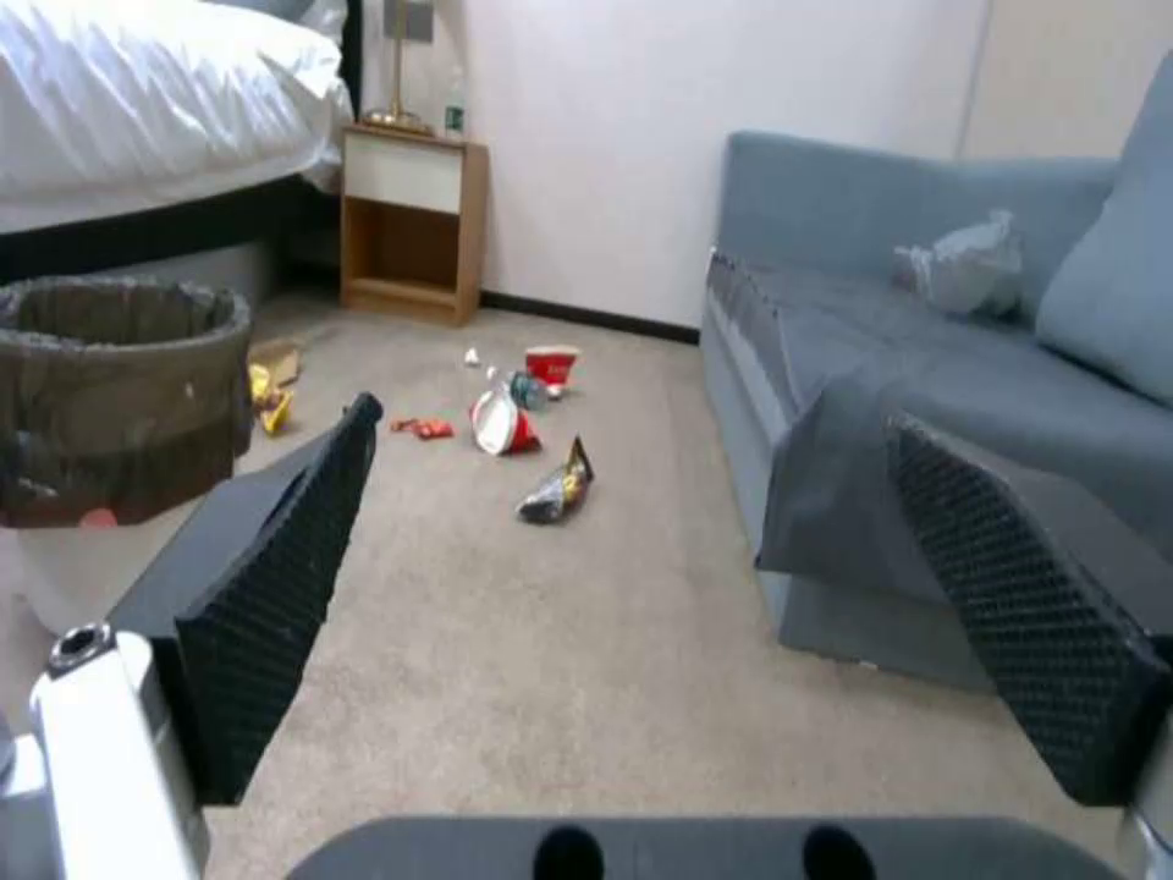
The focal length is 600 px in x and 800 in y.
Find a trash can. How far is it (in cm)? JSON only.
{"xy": [116, 408], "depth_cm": 55.8}
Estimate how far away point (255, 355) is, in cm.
126.7
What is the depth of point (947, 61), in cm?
184.8
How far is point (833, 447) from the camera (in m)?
0.665
